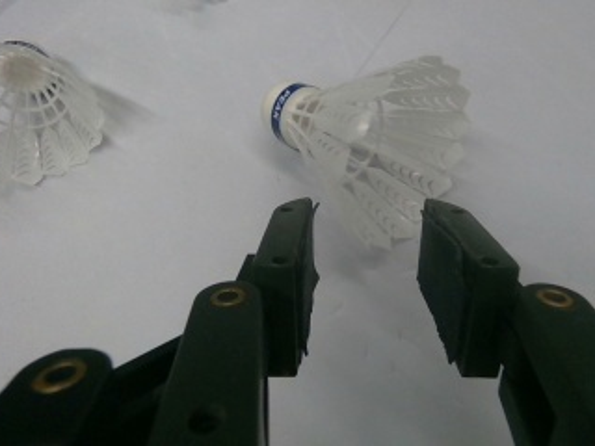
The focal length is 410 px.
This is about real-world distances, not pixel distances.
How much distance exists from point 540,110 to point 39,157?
0.763 feet

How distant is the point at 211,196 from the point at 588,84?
16.9 cm

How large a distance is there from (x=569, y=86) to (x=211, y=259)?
0.553 ft

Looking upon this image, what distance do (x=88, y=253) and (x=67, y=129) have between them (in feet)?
0.239

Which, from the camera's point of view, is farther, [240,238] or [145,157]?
[145,157]

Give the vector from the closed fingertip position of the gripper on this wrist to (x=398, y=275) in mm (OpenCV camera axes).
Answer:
(18, 13, 35)

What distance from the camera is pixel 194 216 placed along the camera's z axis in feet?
0.580

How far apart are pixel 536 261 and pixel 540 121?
0.062 metres

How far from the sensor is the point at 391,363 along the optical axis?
5.28 inches

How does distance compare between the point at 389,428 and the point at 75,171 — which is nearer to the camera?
the point at 389,428

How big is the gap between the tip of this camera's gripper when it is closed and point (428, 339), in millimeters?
48

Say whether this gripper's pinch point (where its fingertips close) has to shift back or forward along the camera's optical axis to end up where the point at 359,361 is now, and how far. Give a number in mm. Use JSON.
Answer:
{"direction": "forward", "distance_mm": 26}

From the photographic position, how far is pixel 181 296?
162mm

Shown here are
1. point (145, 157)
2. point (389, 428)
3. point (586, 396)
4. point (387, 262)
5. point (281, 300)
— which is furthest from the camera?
point (145, 157)

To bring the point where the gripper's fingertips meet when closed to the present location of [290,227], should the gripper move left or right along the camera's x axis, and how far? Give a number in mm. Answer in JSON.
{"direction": "left", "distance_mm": 21}

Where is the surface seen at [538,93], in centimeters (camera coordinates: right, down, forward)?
(10.4, -5.6, 16.4)

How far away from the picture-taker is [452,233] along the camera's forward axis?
0.278ft

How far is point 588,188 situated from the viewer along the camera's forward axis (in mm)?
143

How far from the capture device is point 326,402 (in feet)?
0.439

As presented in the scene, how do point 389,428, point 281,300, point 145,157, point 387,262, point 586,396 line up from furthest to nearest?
1. point 145,157
2. point 387,262
3. point 389,428
4. point 281,300
5. point 586,396

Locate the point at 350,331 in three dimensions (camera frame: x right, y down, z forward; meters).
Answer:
(0.019, 0.038, 0.142)

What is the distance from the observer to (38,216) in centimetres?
19.6

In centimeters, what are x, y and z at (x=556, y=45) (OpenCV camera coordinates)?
(11.8, -8.1, 17.3)

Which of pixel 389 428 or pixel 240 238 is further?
pixel 240 238

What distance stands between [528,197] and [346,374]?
95mm

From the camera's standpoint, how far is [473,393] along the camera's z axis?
0.408 feet

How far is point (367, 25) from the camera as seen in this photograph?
0.666 ft
